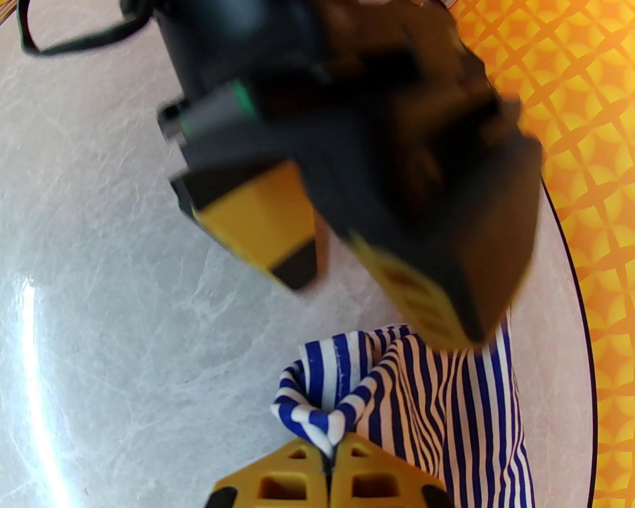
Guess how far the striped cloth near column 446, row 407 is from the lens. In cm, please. 17.3
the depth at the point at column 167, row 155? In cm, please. 17.1
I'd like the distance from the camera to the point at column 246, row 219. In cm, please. 13.2
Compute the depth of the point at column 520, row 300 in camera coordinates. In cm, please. 24.9
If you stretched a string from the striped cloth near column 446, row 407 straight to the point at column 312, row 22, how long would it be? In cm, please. 19.4
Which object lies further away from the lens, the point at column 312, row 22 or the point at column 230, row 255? point at column 230, row 255
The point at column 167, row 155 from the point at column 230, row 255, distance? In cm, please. 7.4
